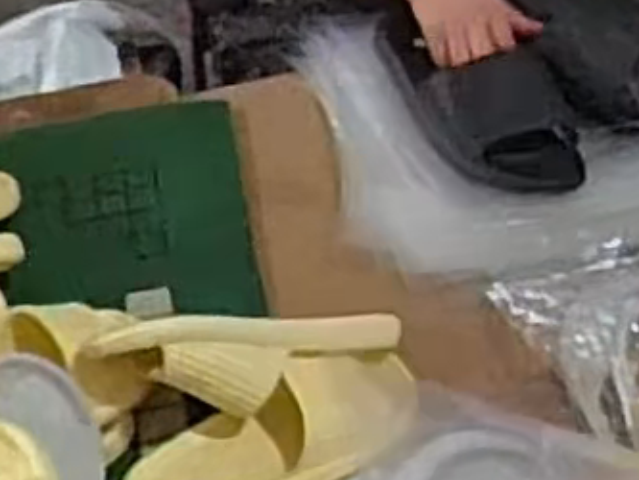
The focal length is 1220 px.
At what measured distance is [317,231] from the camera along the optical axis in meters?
1.028

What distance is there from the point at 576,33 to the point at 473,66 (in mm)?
90

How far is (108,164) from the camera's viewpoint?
3.608 ft

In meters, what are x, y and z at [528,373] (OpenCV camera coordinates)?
(0.155, 0.100, 0.918)

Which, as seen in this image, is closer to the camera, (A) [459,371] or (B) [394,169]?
(A) [459,371]

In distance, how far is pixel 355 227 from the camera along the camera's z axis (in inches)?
40.09

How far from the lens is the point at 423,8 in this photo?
1.101 meters

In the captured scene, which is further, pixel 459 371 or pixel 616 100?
pixel 616 100

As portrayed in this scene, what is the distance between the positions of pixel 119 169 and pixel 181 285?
145 millimetres

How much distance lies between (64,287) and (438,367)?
0.322 m

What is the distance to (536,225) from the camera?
38.75 inches

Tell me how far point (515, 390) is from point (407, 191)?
19.9cm

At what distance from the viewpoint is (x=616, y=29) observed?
107.8 cm

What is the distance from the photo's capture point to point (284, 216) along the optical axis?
104.6 cm

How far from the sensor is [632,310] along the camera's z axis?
0.823 metres

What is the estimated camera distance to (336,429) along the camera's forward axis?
0.858 metres

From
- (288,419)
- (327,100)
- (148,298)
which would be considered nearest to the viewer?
(288,419)

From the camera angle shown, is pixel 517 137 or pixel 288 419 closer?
pixel 288 419

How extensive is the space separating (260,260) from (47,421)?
0.932ft

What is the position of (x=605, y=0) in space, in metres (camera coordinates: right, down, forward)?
(0.242, -0.202, 1.089)

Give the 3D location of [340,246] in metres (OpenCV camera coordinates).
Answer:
(0.016, 0.006, 1.011)

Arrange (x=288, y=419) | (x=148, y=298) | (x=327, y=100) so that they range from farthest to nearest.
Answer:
(x=327, y=100), (x=148, y=298), (x=288, y=419)
